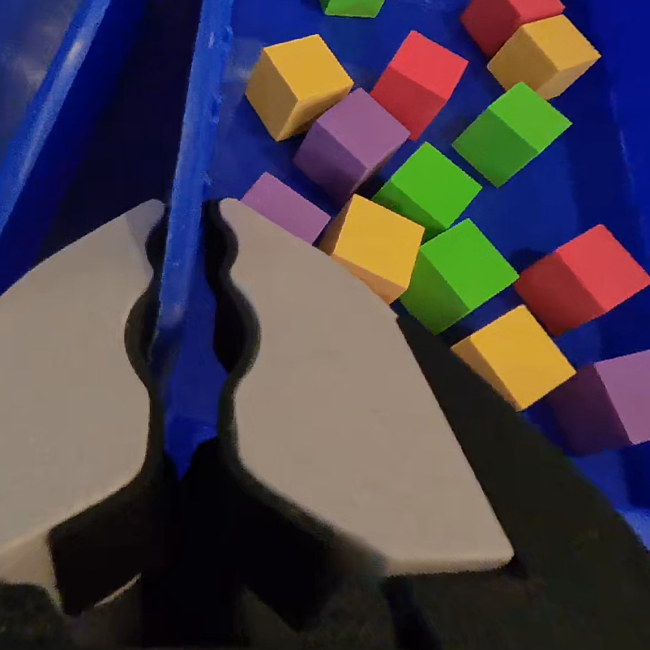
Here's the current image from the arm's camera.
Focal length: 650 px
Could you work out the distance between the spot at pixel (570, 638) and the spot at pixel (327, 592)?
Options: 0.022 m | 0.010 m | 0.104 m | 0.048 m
0.022 m
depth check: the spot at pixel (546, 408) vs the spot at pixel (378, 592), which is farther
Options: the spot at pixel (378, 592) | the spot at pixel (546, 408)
the spot at pixel (546, 408)
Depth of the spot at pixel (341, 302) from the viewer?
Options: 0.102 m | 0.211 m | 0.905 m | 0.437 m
0.102 m
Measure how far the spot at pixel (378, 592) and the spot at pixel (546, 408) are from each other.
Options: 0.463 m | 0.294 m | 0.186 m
0.186 m
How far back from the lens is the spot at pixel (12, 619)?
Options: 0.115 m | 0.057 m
0.057 m
